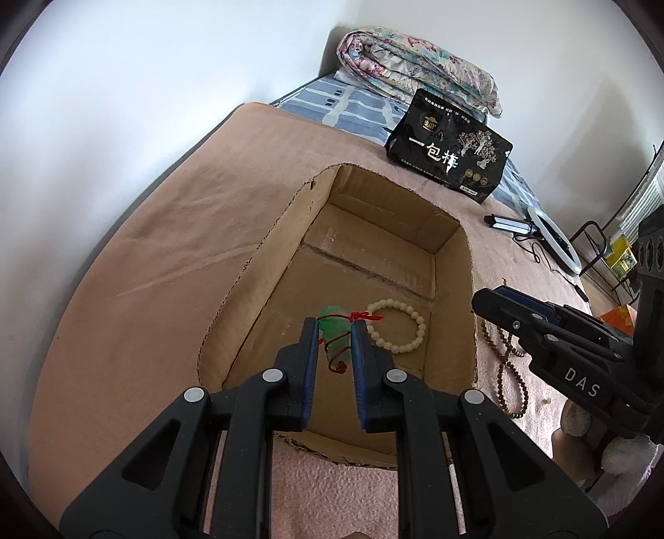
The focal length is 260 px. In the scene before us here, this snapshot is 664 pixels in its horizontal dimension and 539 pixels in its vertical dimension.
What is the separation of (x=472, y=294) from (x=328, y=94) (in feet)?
2.514

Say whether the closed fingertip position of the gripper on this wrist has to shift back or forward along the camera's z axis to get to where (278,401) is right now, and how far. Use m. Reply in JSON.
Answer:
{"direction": "back", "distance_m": 0.063}

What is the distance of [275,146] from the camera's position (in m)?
0.364

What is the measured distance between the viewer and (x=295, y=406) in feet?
0.218

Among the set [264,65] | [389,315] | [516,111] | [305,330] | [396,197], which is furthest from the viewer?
[516,111]

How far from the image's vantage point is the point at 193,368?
0.159m

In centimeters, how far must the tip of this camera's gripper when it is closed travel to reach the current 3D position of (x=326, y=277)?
11.3

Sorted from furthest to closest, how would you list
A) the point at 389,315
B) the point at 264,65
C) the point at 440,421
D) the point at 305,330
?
the point at 264,65
the point at 389,315
the point at 305,330
the point at 440,421

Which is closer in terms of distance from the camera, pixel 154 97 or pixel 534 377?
pixel 154 97

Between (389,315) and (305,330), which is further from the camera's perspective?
(389,315)

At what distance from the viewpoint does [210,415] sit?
0.202 feet

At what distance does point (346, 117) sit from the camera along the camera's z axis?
0.571 meters

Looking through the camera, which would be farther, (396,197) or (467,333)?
(396,197)

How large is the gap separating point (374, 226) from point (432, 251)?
81 millimetres

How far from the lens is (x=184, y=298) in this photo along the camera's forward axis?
0.188m

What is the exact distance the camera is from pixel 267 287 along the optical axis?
0.201m

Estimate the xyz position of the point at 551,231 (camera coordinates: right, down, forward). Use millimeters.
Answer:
(698, -95, 592)

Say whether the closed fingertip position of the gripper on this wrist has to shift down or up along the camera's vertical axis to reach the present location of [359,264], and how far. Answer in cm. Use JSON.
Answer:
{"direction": "up", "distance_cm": 3.1}

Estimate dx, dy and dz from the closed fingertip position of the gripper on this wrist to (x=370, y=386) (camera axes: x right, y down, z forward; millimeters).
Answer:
(13, 6, -54)

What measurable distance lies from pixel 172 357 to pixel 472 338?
23.5 cm

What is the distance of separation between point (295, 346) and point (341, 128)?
1.732 feet

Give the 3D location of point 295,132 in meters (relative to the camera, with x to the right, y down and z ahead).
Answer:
(-0.066, -0.226, 0.405)

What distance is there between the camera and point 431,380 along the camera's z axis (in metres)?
0.191

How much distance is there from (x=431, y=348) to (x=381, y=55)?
3.369 feet

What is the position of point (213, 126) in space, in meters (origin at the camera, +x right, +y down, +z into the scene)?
(-0.200, -0.227, 0.354)

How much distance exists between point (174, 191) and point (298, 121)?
0.926ft

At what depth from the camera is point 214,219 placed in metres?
0.248
